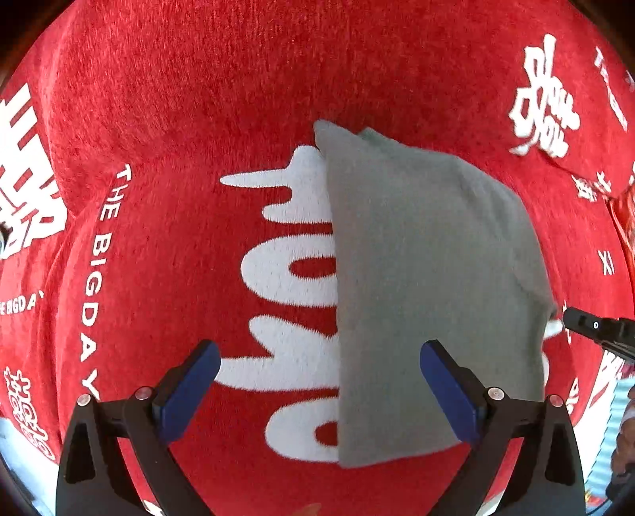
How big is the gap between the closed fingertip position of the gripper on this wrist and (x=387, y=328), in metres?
0.05

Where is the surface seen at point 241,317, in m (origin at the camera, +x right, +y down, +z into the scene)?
(-0.062, 0.037, 0.186)

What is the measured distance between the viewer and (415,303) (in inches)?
6.27

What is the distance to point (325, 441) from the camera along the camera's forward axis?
0.510 ft

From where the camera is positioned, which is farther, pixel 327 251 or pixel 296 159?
pixel 296 159

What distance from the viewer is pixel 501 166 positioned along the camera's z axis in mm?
271

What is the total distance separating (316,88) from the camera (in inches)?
6.94

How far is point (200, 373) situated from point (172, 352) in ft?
0.39

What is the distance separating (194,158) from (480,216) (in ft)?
1.02

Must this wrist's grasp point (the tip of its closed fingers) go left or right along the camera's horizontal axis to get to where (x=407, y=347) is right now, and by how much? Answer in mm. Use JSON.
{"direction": "right", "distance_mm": 59}

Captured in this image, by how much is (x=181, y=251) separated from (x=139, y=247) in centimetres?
5.7

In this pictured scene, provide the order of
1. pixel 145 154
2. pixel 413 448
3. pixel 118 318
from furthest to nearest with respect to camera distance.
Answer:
pixel 145 154 → pixel 118 318 → pixel 413 448

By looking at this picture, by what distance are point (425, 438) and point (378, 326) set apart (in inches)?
3.82

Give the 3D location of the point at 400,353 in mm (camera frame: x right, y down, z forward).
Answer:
(54, 54, 150)

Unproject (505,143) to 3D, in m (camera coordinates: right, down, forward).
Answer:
(0.249, -0.171, 0.225)

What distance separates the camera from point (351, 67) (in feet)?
0.51

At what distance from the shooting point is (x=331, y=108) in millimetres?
201

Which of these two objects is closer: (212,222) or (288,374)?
(288,374)

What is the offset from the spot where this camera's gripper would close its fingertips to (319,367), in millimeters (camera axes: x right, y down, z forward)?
(0, 38, 44)

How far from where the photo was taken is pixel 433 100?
18.3cm

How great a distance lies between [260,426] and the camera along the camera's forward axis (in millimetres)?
158

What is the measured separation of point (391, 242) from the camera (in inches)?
6.77

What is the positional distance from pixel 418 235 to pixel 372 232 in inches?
1.41

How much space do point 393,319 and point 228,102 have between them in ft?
0.76

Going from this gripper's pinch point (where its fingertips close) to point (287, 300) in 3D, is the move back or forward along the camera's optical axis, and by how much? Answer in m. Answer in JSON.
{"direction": "forward", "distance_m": 0.061}

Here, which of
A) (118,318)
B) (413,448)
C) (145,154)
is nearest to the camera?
(413,448)
